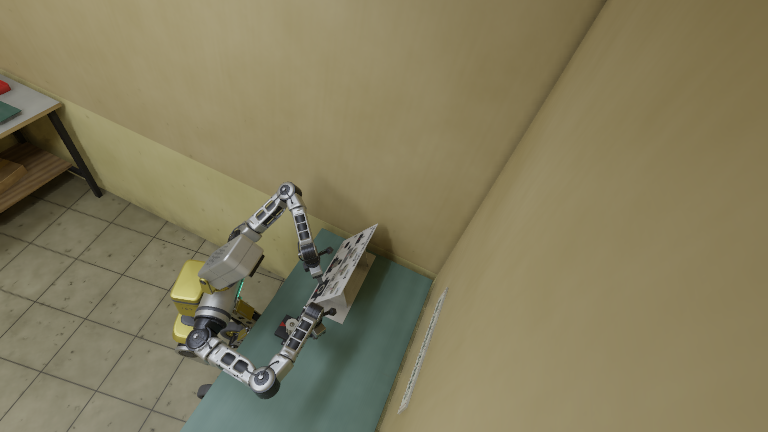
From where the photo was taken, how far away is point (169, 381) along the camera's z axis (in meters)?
2.229

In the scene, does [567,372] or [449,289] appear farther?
[449,289]

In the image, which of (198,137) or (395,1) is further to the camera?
(198,137)

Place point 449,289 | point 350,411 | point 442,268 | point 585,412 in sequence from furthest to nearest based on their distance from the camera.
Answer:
point 442,268, point 350,411, point 449,289, point 585,412

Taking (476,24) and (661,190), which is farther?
(476,24)

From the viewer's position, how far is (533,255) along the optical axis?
61.3 cm

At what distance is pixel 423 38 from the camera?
1188 mm

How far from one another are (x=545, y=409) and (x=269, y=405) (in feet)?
4.604

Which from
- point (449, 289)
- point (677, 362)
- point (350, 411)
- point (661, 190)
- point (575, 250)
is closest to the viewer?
point (677, 362)

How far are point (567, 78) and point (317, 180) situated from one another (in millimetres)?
1199

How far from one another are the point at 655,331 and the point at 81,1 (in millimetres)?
2279

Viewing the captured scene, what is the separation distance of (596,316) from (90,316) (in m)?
2.892

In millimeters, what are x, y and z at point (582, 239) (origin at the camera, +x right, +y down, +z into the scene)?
(239, 28, 460)

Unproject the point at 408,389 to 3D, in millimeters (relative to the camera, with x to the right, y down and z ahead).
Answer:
(76, 539, 1184)

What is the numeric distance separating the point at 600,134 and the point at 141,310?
2.750 m

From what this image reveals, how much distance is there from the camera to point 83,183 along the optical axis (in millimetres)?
2928

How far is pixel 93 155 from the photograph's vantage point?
2612 mm

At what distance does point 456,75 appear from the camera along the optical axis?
1.228m

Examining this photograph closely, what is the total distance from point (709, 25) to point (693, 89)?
87mm

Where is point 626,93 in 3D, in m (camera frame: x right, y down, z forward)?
(0.340, -0.172, 0.535)

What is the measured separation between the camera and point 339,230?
81.99 inches

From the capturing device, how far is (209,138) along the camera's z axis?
1969 mm

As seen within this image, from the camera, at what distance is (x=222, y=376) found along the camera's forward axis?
1533 millimetres
